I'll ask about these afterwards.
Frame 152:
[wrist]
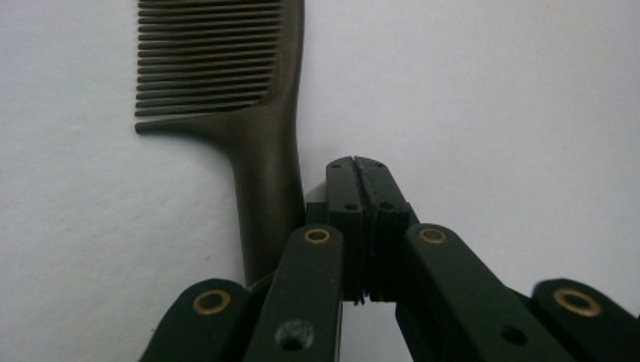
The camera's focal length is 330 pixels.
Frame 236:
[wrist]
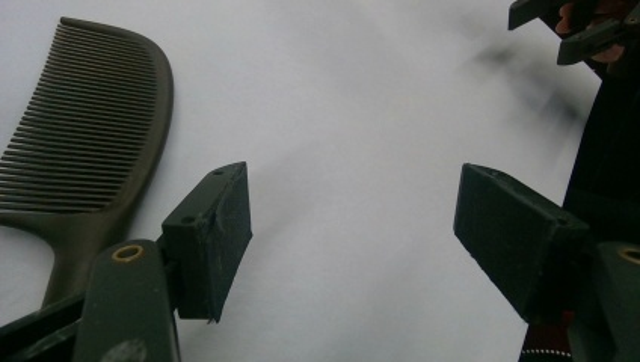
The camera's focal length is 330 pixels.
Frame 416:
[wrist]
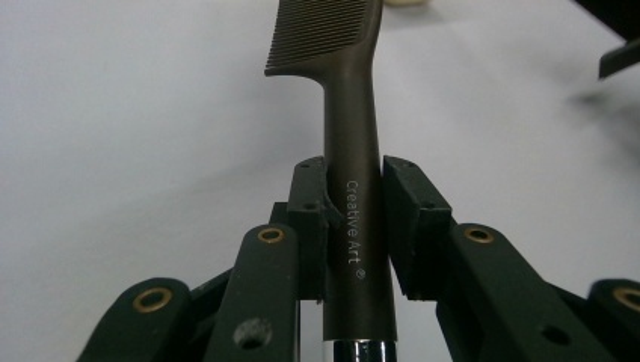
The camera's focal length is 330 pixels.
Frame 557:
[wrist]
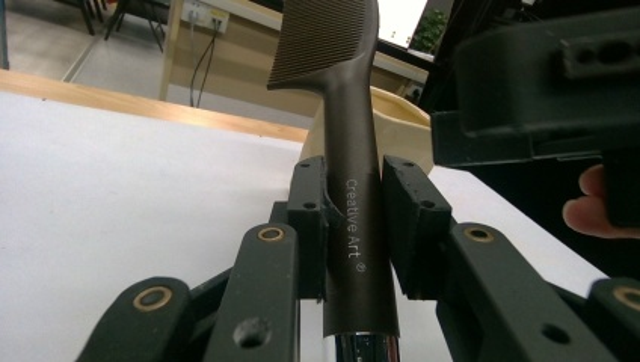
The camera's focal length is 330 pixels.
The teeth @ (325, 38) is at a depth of 14.5 centimeters.
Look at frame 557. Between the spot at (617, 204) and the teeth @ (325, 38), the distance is 13.9 centimeters.
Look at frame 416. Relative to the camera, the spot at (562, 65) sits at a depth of 38.5 centimeters.
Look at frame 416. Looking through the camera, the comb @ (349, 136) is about 10.1 centimeters away.
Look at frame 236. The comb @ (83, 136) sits 13.4 centimeters from the camera.
